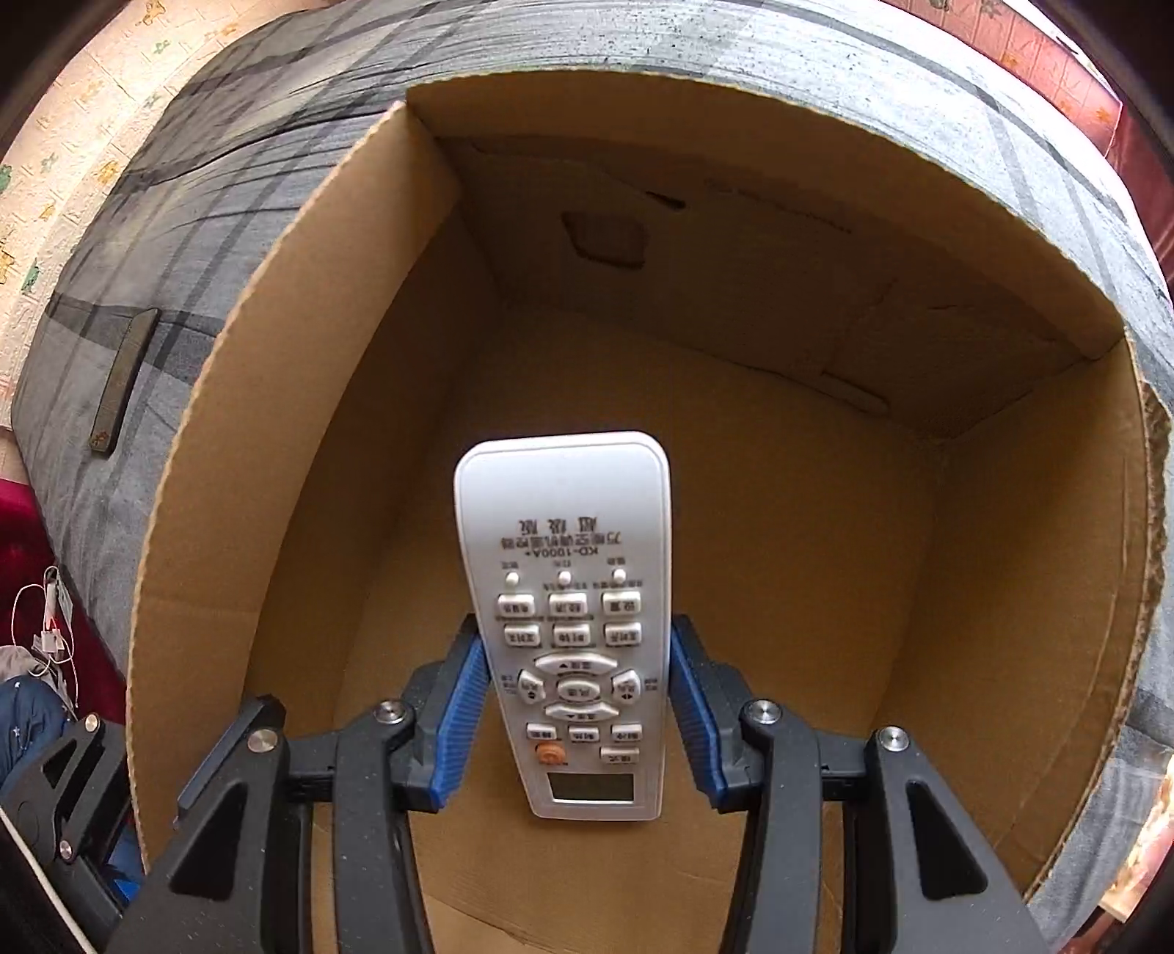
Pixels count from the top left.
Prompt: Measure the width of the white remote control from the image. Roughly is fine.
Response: 45 millimetres

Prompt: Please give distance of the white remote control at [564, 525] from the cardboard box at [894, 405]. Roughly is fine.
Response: 142 millimetres

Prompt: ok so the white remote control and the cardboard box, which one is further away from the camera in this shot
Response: the cardboard box

